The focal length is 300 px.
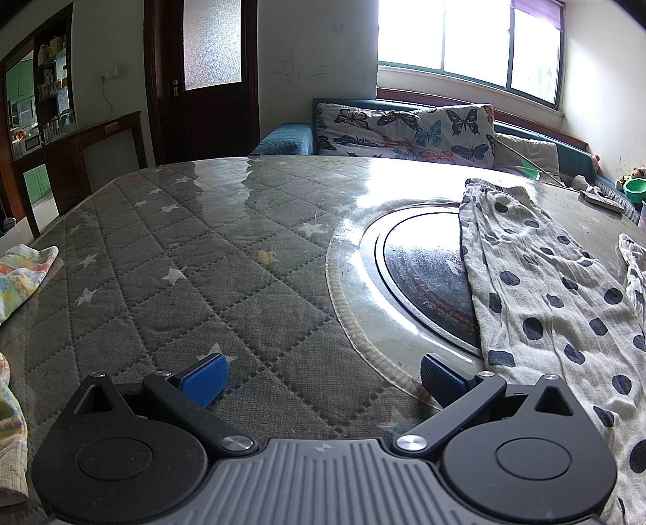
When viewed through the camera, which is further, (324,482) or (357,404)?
(357,404)

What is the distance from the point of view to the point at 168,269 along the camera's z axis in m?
0.21

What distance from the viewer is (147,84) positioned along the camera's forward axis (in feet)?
4.97

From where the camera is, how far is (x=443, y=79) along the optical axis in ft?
6.25

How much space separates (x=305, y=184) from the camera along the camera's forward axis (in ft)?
1.16

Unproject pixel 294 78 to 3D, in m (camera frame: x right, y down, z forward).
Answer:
(-0.186, -1.247, 1.525)

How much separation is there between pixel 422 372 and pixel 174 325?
14.2 cm

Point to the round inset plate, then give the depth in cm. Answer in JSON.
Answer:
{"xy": [424, 274], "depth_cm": 21.5}

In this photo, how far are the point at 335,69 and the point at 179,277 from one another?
1831 millimetres

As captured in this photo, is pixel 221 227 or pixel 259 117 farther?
pixel 259 117

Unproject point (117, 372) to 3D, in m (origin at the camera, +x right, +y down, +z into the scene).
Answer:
(-0.116, 0.050, 0.134)

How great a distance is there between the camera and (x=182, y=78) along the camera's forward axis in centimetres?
170.8

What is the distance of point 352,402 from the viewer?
0.13 metres

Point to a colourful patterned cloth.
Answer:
(22, 274)

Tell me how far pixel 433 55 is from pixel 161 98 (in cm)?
218.5

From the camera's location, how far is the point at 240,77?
5.669ft

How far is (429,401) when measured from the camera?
0.13m

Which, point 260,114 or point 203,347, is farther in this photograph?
point 260,114

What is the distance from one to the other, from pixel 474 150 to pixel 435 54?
1212 mm
